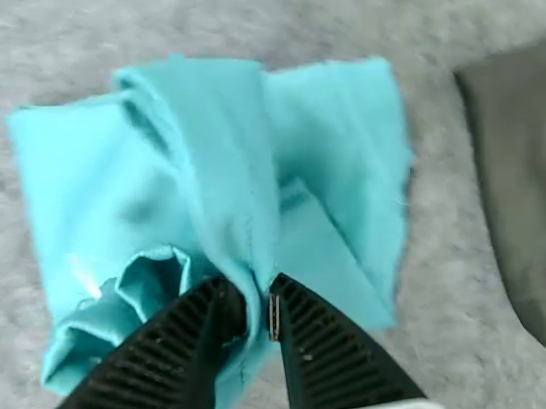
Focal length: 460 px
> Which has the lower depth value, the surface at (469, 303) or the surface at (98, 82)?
surface at (98, 82)
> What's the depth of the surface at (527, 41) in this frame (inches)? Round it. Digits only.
9
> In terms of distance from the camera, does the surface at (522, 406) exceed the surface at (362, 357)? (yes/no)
Yes
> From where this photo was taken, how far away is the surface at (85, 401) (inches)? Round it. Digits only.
3
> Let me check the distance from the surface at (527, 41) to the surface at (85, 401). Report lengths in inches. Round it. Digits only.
10
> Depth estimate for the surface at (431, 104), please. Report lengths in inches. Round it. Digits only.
9
